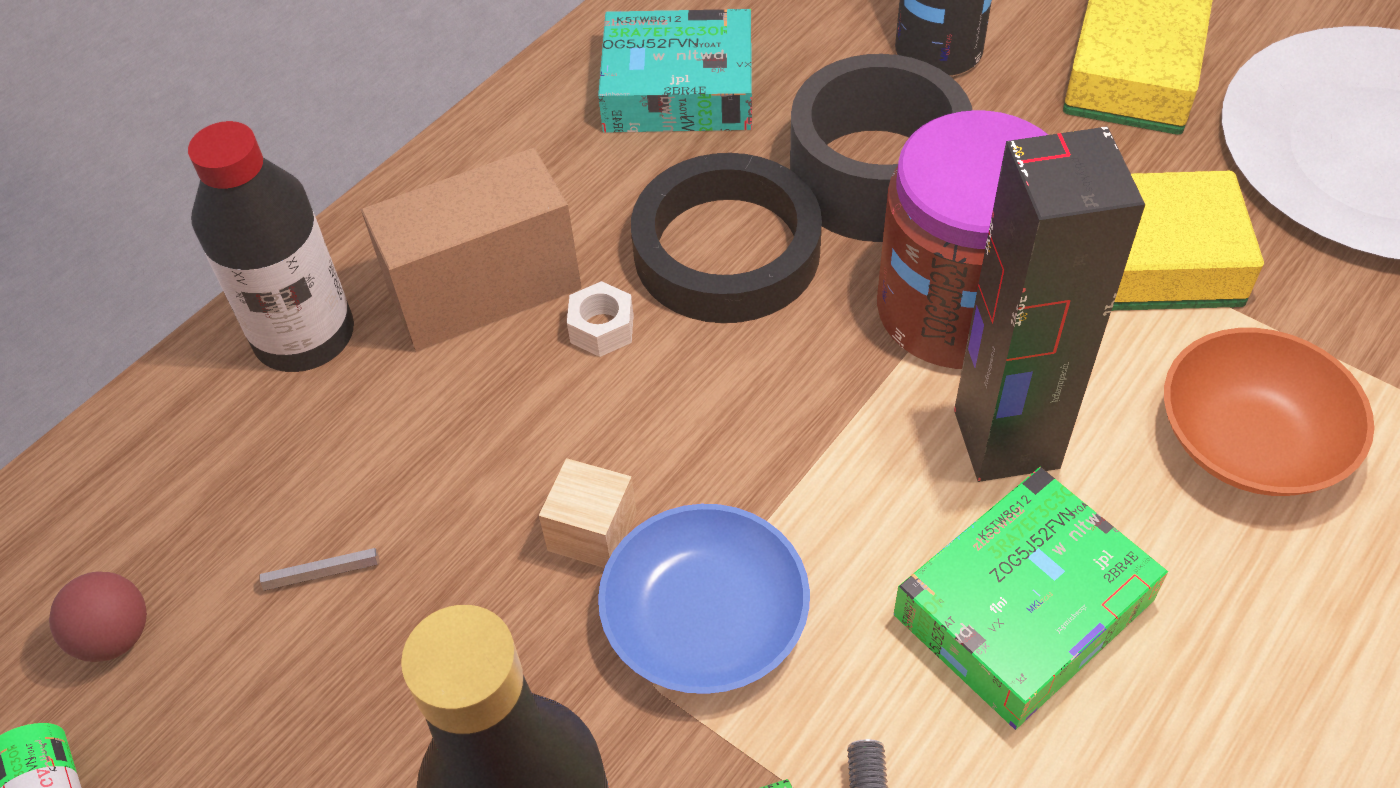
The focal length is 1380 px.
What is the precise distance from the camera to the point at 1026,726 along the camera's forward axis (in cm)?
59.1

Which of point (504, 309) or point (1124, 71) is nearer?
point (504, 309)

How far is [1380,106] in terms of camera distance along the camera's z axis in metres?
0.797

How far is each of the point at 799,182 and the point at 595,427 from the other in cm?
17.9

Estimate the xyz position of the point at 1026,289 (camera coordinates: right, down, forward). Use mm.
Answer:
(129, -41, 547)

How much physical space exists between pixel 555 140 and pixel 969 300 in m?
0.285

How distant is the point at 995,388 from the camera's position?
60.7cm

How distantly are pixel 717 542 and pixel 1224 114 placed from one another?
0.393m

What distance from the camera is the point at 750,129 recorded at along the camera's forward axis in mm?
809

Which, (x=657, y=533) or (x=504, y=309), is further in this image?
(x=504, y=309)

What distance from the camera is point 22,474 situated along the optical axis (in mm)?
687

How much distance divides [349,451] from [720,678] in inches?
8.84

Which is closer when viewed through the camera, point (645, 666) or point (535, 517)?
point (645, 666)

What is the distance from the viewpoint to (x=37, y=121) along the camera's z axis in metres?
2.199

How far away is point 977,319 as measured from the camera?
0.619 m

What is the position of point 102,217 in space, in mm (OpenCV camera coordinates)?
(-893, -264, 2070)

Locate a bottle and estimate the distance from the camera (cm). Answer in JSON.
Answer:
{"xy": [267, 251], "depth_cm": 64.7}

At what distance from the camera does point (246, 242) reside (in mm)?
641
